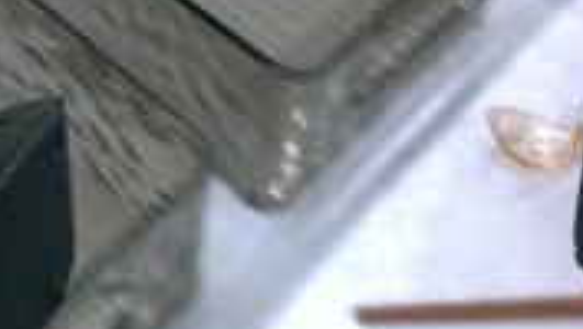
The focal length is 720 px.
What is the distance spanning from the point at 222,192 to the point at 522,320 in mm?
109

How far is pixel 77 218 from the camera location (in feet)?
0.787

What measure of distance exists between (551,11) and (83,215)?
8.99 inches

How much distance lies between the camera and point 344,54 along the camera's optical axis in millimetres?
196

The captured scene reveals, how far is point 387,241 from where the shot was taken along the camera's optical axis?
0.834ft

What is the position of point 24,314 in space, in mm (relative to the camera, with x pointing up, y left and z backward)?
(-17, 31, -84)

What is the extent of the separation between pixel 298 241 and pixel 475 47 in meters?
0.126

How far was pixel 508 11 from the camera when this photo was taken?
327mm

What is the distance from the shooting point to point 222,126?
0.231 meters

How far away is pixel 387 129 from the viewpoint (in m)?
0.281

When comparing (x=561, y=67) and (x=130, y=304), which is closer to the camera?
(x=130, y=304)

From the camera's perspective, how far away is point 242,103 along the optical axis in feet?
0.702

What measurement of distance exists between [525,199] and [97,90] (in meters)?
0.162

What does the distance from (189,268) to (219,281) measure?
0.087 ft

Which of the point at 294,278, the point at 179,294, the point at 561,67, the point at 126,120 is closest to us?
the point at 126,120

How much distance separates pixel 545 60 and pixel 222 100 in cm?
16.2

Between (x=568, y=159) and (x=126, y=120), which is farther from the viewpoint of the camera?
(x=568, y=159)

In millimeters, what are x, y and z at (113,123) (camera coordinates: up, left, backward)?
(12, 52, -209)

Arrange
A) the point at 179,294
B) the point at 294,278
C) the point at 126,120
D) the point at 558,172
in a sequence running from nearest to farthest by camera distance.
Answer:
1. the point at 126,120
2. the point at 179,294
3. the point at 294,278
4. the point at 558,172

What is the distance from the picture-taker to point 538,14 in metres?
0.329

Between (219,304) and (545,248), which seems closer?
(219,304)

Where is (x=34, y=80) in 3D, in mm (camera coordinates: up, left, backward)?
(28, 85, -231)

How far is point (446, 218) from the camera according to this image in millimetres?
262
